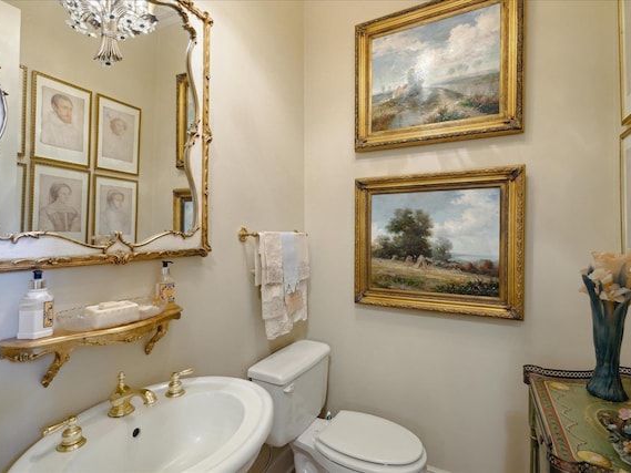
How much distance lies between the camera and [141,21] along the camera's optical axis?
1.07 meters

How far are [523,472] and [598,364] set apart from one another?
2.54 feet

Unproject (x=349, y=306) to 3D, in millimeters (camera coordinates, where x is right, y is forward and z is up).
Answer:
(200, 1880, -409)

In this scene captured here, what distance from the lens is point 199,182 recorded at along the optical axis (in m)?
1.26

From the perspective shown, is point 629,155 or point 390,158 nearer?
point 629,155

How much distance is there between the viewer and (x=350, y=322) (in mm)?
1876

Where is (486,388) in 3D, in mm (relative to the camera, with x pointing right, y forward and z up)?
(818, 1547, -728)

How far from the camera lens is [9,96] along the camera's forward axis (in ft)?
2.60

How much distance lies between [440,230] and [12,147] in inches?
64.7

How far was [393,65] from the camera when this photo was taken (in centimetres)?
175

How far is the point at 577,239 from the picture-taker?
4.55ft

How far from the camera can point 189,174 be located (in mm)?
1223

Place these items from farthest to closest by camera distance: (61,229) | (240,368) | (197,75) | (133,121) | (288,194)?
1. (288,194)
2. (240,368)
3. (197,75)
4. (133,121)
5. (61,229)

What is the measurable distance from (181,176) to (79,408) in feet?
2.64

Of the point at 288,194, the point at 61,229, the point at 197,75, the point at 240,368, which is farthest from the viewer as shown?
the point at 288,194

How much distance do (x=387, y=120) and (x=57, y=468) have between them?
1842 millimetres

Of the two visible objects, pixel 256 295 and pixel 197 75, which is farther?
pixel 256 295

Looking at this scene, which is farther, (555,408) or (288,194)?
(288,194)

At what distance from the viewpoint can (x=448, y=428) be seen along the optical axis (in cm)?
162

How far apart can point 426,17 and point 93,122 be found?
163cm

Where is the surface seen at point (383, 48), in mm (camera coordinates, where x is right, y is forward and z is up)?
(371, 1767, 1036)

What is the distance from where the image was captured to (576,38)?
1388 millimetres

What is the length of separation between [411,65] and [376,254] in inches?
40.2
